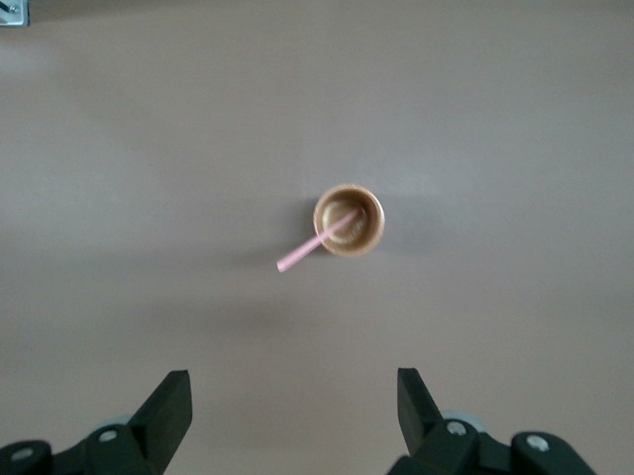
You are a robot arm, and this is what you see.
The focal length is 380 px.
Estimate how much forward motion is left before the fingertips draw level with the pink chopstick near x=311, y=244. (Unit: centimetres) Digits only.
27.1
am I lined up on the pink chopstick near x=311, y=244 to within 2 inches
yes
